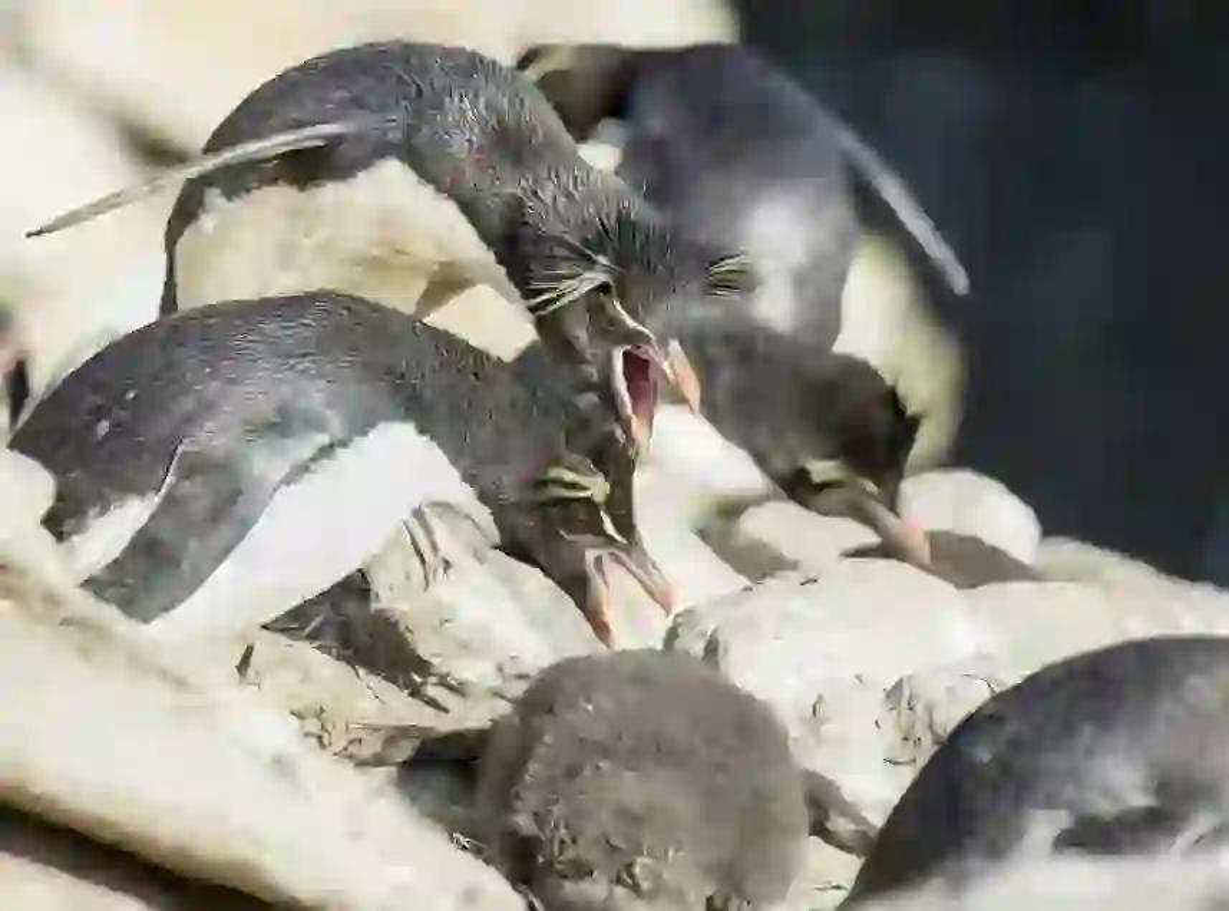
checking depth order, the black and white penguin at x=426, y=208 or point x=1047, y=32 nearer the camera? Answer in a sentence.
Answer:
The black and white penguin at x=426, y=208 is closer to the camera.
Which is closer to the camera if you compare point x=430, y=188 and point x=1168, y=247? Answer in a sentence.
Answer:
That's point x=430, y=188.
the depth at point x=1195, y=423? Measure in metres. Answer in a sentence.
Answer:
I'd estimate 2.06 m.
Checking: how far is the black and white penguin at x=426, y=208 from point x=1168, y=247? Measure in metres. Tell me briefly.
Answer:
Best guess: 0.69 m.
